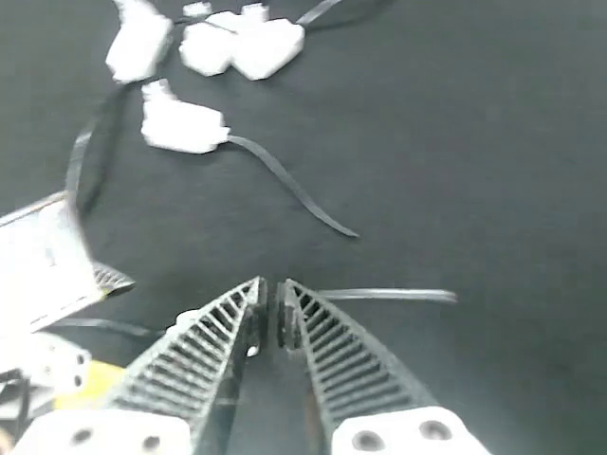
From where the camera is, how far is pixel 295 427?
269 millimetres

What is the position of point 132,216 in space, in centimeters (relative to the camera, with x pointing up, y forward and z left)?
(0.3, 31.2, 12.0)

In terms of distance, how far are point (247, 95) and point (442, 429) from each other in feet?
1.007

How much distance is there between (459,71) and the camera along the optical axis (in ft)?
1.145

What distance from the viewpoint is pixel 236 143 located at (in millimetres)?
329

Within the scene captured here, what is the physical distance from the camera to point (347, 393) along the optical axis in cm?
8.6

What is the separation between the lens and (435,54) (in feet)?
1.162

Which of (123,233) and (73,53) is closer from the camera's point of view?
(123,233)

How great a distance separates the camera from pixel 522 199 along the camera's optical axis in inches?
12.40

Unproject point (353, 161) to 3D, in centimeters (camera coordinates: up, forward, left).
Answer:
(4.5, 32.5, -4.2)

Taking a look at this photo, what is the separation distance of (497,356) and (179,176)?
0.828ft

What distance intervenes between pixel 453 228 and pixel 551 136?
111mm

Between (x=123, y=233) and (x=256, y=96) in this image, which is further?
(x=256, y=96)

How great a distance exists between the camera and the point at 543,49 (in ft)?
1.165

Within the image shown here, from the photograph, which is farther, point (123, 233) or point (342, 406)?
point (123, 233)

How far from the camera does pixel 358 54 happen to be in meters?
0.354

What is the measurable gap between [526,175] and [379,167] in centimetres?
10.8

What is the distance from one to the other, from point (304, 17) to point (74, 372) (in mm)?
313

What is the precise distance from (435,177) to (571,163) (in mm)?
103

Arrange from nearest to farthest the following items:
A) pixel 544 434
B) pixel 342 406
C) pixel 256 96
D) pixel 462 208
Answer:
1. pixel 342 406
2. pixel 544 434
3. pixel 462 208
4. pixel 256 96

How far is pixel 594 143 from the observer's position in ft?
1.078

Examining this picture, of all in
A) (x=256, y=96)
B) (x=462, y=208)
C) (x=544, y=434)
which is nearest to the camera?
(x=544, y=434)

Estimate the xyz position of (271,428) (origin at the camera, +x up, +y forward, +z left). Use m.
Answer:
(-0.129, 0.269, 0.016)
